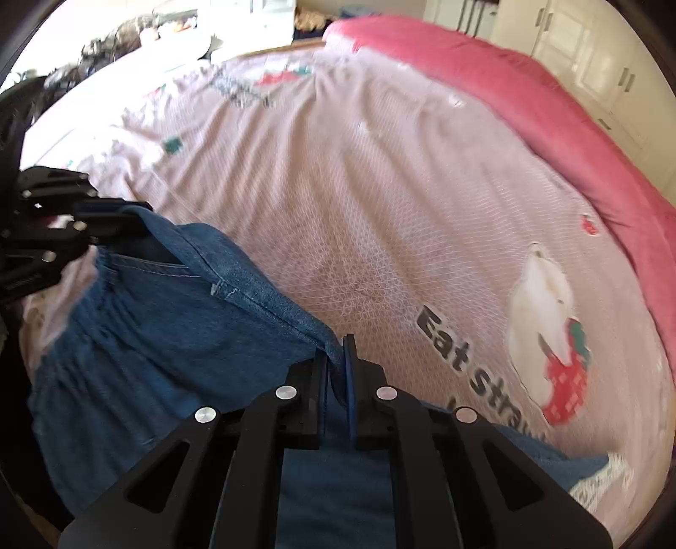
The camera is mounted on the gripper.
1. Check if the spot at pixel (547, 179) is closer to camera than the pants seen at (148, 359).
No
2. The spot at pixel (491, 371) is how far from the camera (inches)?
Somewhere near 6.0 in.
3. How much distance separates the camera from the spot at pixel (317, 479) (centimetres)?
It's about 10.9 cm away.
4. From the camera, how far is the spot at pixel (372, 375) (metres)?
Roughly 0.083 m.
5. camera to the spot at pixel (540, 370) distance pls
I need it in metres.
Roughly 0.151 m.
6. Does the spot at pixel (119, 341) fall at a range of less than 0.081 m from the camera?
No
